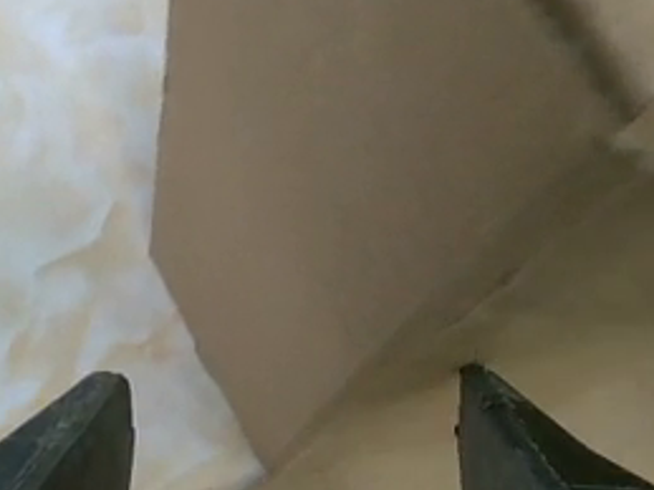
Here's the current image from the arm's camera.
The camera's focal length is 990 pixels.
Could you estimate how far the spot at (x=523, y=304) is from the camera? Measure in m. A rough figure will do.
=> Approximately 0.26 metres.
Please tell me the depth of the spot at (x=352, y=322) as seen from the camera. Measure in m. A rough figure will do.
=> Approximately 0.13 metres.
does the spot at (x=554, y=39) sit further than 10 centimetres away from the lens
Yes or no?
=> No.
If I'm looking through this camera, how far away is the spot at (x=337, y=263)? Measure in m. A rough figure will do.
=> Approximately 0.12 metres.
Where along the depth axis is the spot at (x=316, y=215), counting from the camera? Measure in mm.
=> Approximately 123 millimetres.
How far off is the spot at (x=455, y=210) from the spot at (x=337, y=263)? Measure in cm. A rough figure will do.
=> Approximately 4 centimetres.
